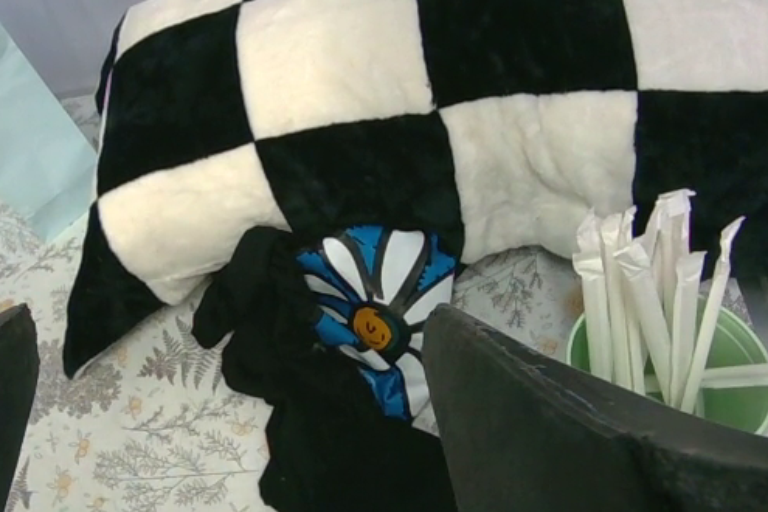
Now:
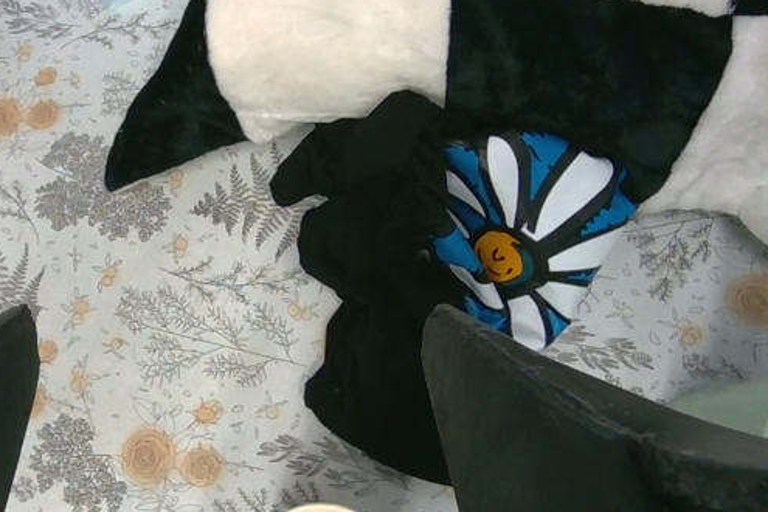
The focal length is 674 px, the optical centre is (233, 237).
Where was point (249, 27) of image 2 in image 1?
[130, 215]
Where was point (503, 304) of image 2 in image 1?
[389, 365]
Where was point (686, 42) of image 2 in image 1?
[418, 134]
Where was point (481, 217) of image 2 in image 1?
[346, 302]
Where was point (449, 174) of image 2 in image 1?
[307, 276]
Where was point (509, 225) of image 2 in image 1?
[365, 300]
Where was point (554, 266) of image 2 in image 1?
[410, 320]
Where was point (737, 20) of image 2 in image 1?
[441, 111]
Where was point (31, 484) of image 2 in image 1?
out of view
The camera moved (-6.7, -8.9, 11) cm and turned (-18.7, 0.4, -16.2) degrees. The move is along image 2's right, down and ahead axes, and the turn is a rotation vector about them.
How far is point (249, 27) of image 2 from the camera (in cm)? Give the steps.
In image 1: (130, 215)
Lens distortion: small
Without the rotation = (130, 215) rotated by (18.7, -0.4, 16.2) degrees = (161, -45)
Disparity in x = 161 - 249 = -88 px
Pixels from centre = 161 - 233 = -72 px
Depth = (focal length · move right - pixels from centre · move ahead) / disparity = (674 · (-6.7) - (-72) · 11) / (-88) = (-4515.8 - (-792)) / (-88) = -3723.8 / (-88) = 42.3 cm
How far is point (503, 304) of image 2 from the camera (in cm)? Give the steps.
In image 1: (389, 365)
Lens distortion: small
Without the rotation = (389, 365) rotated by (18.7, -0.4, 16.2) degrees = (371, 183)
Disparity in x = 371 - 503 = -132 px
Pixels from centre = 371 - 233 = 138 px
Depth = (focal length · move right - pixels from centre · move ahead) / disparity = (674 · (-6.7) - 138 · 11) / (-132) = (-4515.8 - 1518) / (-132) = -6033.8 / (-132) = 45.7 cm
